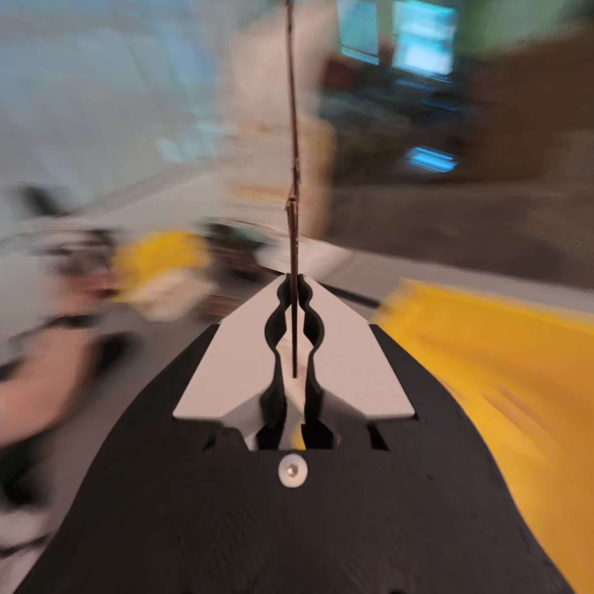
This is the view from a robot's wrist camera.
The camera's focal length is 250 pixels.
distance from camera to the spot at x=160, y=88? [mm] 2683 mm
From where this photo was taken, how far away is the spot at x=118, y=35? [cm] 235.3 cm
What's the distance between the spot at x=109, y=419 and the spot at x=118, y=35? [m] 3.553 m
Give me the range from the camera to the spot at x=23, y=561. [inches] 13.5 in
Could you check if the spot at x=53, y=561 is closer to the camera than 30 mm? no
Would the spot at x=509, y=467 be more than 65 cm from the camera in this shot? no
